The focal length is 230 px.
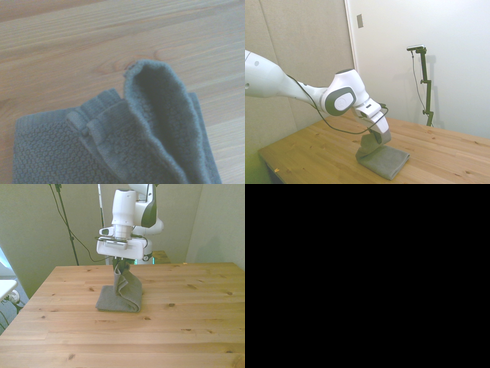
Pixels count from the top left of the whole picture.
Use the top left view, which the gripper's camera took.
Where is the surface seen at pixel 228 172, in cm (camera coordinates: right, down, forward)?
(11.5, 8.4, 25.1)

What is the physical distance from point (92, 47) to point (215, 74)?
0.16 metres

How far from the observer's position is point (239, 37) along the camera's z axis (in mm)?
309

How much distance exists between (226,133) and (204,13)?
0.16 m

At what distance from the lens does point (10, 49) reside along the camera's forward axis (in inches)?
11.24

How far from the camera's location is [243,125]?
0.884ft

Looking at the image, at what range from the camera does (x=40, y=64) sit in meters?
0.28

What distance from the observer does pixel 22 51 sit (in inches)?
11.25

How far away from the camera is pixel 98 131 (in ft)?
0.74

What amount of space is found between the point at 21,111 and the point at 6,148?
0.04 metres

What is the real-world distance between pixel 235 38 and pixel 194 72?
7.8cm

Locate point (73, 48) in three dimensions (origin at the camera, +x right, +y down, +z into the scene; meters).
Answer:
(-0.061, -0.058, 0.292)

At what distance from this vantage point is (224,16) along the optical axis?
0.32 m

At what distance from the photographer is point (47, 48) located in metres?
0.29

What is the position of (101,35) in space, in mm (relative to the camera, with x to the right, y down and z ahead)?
(-26, -77, 301)

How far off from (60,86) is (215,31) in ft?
0.70

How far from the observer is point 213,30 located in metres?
0.31

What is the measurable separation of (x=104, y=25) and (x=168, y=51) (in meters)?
0.09
